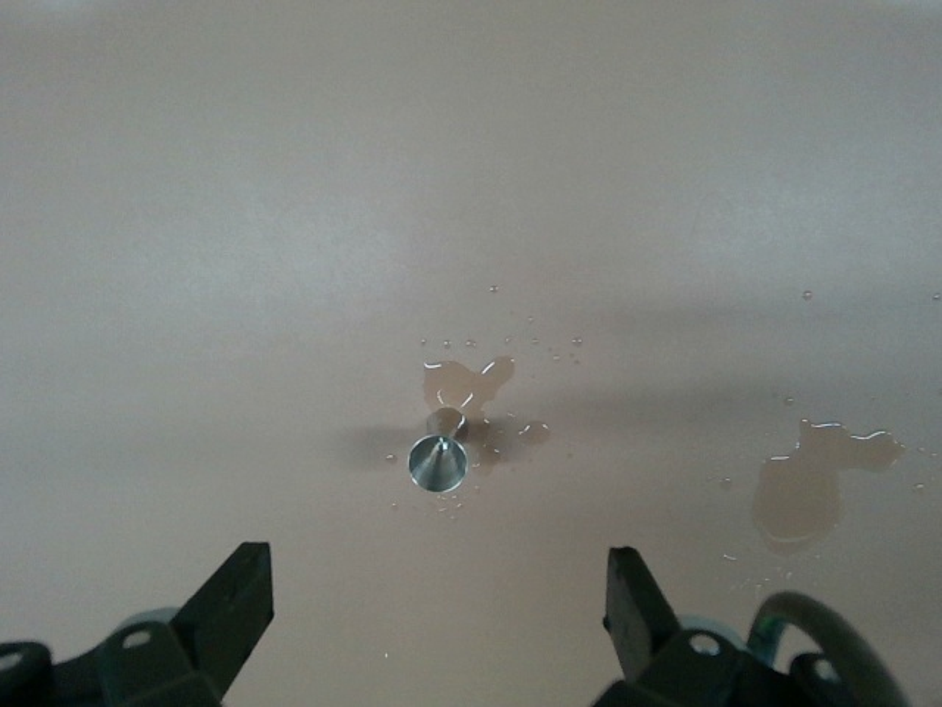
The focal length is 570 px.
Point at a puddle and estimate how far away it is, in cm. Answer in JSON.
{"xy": [797, 504], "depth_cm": 57.4}
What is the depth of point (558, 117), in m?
0.528
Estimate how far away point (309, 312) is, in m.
0.558
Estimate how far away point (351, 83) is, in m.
0.528
